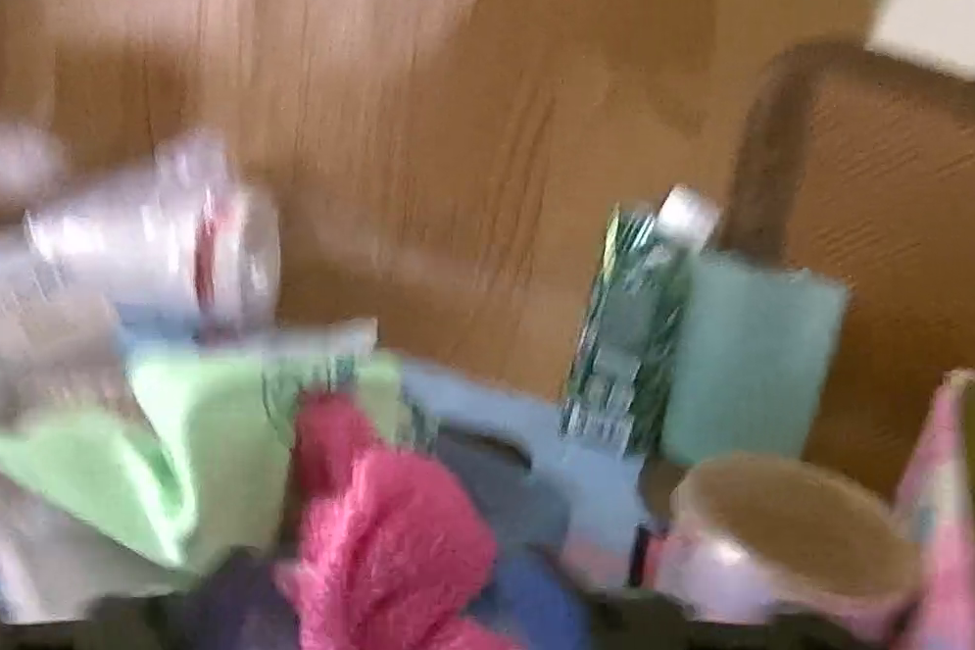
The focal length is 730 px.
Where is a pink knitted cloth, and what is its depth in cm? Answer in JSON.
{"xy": [383, 578], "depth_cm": 18.2}
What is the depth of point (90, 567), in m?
0.21
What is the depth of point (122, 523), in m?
0.20
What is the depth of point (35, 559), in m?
0.21
